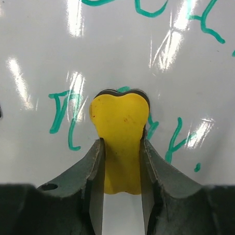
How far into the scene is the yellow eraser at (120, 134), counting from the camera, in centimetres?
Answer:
14.5 centimetres
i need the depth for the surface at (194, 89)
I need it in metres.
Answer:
0.152 metres
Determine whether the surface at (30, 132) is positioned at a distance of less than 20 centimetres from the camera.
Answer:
Yes
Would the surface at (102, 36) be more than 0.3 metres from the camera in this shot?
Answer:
No
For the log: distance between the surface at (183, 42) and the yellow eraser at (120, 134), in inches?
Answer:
2.9 inches
